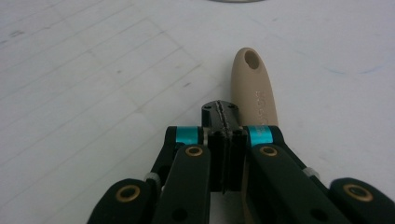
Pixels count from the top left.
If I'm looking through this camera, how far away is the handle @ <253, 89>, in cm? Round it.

It's 9 cm away.

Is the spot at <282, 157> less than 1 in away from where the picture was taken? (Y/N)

N

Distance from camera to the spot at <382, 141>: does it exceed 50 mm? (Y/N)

Y

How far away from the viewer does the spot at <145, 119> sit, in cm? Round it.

The spot at <145, 119> sits about 12 cm away.

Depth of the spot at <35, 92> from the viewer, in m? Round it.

That's 0.12 m.

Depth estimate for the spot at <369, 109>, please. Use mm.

121 mm from the camera.

